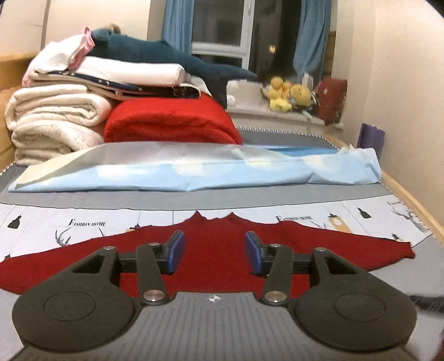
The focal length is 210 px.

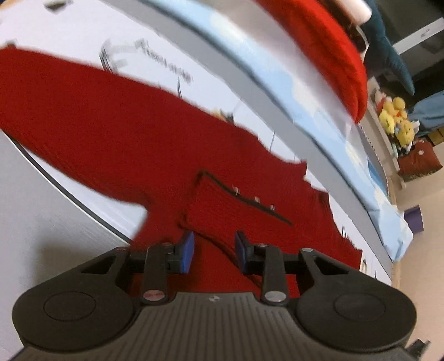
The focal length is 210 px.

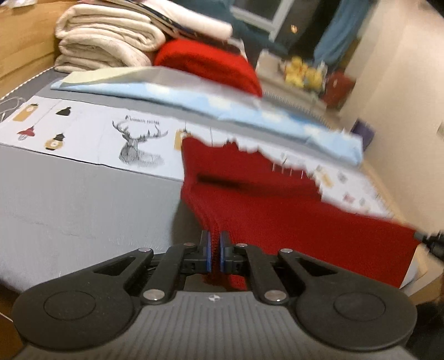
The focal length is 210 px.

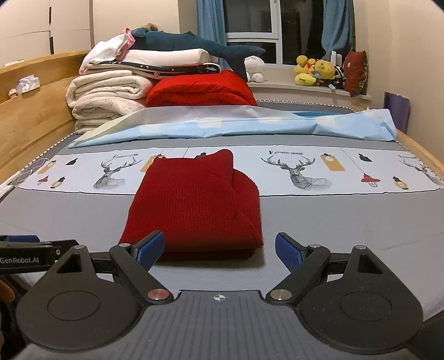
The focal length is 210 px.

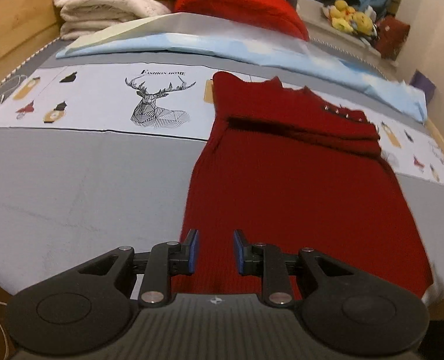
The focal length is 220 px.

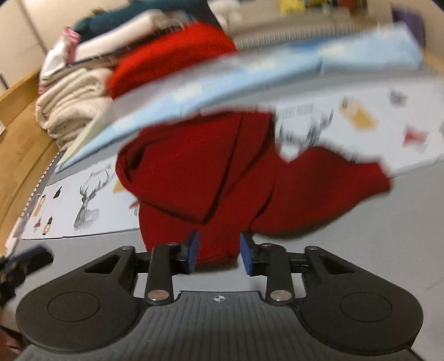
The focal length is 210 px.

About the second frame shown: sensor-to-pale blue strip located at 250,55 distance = 17 inches
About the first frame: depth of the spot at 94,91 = 28 inches
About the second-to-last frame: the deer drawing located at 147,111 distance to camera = 17 inches
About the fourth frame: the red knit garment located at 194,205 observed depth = 14 inches
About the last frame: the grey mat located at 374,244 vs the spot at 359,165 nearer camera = the grey mat located at 374,244
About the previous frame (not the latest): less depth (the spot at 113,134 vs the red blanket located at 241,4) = the spot at 113,134
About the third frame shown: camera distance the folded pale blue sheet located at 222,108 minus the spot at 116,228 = 22 inches
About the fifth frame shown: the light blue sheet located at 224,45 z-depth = 27 inches
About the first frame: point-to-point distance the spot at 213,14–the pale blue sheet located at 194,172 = 73 inches
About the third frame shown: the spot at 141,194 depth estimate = 18 inches
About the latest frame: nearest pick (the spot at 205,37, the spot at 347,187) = the spot at 347,187
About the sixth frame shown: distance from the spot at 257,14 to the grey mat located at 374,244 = 57 inches
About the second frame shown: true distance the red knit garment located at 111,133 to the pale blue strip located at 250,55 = 16 inches
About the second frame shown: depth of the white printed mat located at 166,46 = 12 inches
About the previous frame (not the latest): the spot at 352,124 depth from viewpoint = 19 inches
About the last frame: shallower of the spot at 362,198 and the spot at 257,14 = the spot at 362,198
